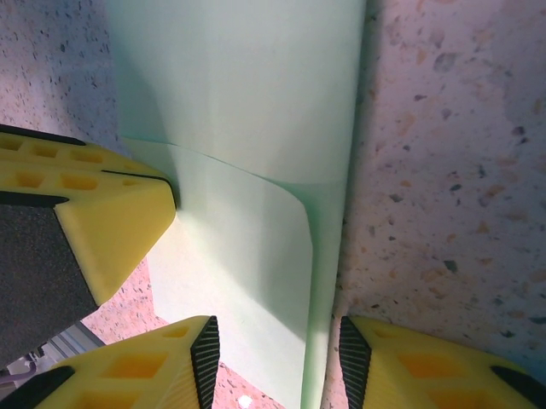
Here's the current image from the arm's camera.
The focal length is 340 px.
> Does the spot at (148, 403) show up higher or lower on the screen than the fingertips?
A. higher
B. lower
B
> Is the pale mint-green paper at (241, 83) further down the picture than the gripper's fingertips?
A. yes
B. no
B
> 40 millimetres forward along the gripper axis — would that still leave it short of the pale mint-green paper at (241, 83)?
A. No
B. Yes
A
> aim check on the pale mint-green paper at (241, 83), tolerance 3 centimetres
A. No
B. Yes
A
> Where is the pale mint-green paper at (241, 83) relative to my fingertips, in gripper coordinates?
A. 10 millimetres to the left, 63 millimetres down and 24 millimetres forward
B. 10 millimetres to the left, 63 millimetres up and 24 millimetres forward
B
